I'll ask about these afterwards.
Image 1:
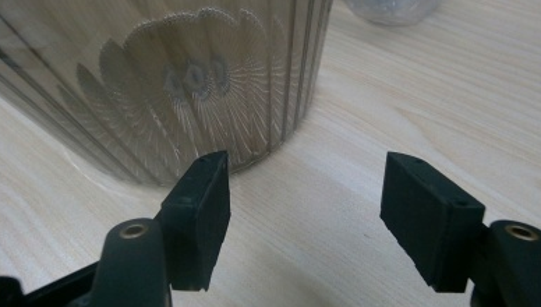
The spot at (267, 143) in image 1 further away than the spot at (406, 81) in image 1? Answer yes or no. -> no
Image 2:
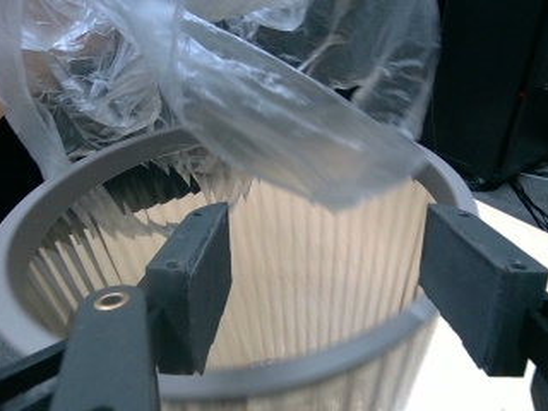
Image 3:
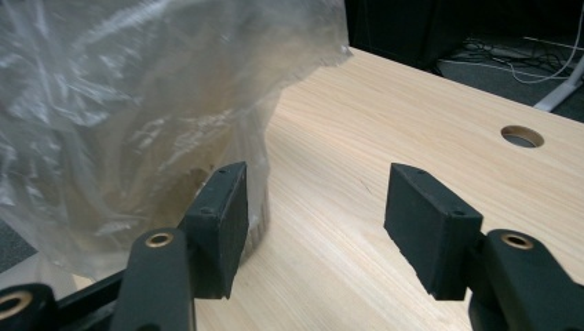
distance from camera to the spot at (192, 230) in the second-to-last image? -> Around 3 inches.
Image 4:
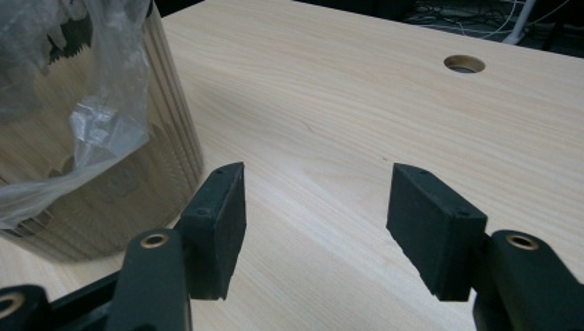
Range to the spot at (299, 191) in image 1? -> Roughly 7 inches.
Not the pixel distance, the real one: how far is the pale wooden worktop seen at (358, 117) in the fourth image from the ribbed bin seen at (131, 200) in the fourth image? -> Just about 9 inches.
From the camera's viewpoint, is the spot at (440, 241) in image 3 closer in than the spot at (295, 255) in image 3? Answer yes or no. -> yes
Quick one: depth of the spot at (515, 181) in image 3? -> 14 inches or so.
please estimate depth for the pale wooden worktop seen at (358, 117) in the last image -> Estimated at 13 inches.
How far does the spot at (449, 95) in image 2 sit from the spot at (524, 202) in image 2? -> About 24 inches, straight-line.
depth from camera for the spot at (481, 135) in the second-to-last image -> Around 16 inches.
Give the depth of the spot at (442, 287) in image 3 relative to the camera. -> Around 3 inches.
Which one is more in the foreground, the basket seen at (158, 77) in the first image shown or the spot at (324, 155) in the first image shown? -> That would be the basket seen at (158, 77) in the first image shown.
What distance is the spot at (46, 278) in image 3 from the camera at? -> I'd say 14 inches.
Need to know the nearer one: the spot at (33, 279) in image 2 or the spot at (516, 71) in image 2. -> Closer: the spot at (33, 279) in image 2
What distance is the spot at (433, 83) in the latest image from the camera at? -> 14 inches, roughly.
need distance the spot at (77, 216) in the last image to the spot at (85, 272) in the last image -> The distance is about 2 inches.
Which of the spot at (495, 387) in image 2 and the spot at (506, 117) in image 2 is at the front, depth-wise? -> Should be the spot at (495, 387) in image 2.
